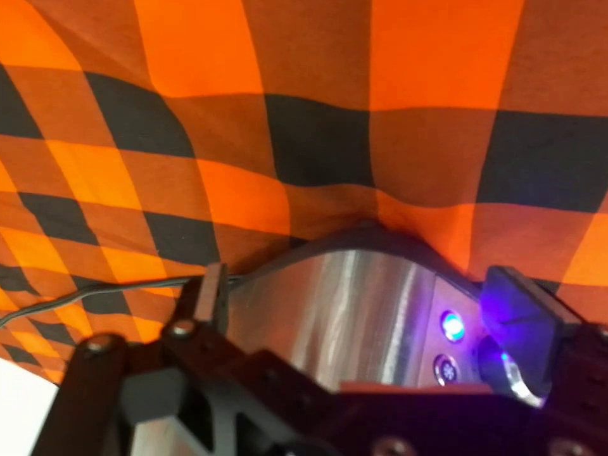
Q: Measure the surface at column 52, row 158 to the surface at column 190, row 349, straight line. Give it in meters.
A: They're about 0.195 m apart.
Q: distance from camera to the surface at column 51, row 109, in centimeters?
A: The camera is 22.3 cm from the surface at column 51, row 109.
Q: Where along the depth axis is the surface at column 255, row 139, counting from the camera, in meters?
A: 0.195 m or so.
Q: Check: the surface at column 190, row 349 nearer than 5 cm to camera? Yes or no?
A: No
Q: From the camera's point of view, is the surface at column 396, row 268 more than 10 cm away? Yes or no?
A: Yes
